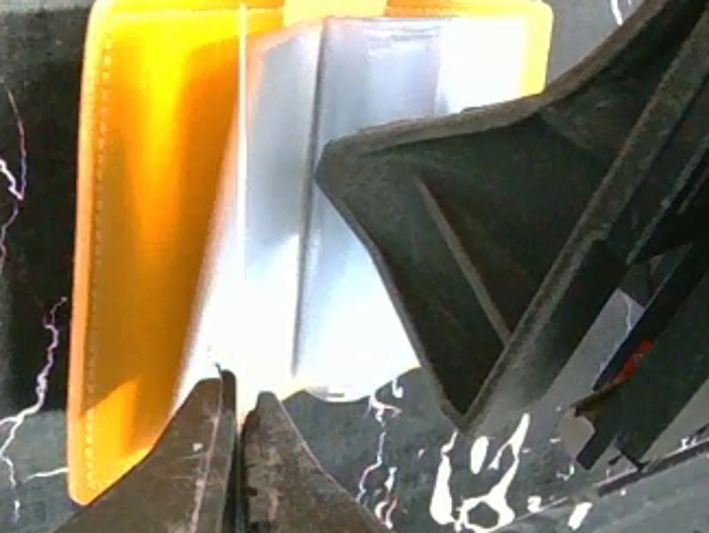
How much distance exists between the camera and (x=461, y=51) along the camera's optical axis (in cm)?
24.9

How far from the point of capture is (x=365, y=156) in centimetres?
21.0

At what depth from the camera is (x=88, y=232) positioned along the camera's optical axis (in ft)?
0.56

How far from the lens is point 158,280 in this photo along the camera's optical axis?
7.38 inches

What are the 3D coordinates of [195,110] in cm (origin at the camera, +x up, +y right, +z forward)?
(3.0, -3.1, 18.2)

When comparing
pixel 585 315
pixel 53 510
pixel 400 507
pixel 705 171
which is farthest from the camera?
pixel 400 507

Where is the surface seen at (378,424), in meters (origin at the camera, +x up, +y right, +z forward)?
(-0.048, 0.006, 0.286)

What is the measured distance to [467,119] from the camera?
0.18m

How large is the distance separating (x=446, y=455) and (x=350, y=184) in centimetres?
12.6

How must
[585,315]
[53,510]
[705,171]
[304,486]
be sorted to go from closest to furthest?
1. [304,486]
2. [705,171]
3. [585,315]
4. [53,510]

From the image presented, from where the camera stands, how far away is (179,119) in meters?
0.18

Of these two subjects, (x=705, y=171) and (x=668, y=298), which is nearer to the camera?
(x=705, y=171)

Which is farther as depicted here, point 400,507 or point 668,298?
point 400,507

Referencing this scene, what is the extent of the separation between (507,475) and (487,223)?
16.6cm

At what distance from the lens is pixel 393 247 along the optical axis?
0.21m

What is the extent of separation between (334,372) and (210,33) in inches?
4.23

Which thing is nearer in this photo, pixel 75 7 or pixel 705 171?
pixel 705 171

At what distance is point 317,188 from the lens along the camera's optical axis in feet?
0.76

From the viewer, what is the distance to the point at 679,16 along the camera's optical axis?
0.460 ft

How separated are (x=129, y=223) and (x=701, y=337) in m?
0.10

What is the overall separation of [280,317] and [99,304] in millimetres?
67

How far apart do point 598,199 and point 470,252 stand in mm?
41

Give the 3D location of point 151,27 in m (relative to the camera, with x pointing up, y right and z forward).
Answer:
(0.043, -0.037, 0.169)
